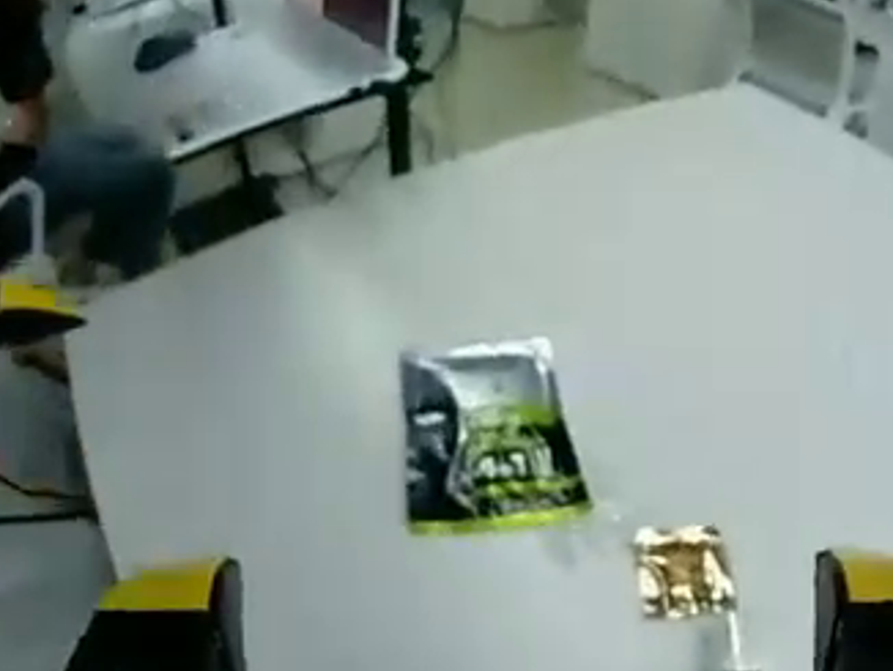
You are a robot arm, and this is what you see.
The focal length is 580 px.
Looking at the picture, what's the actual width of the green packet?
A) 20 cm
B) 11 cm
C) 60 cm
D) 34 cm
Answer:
B)
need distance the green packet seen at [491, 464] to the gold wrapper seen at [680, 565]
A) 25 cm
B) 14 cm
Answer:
B)
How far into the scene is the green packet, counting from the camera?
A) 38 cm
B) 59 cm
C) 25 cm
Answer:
A)
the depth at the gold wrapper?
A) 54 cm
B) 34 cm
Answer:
B)
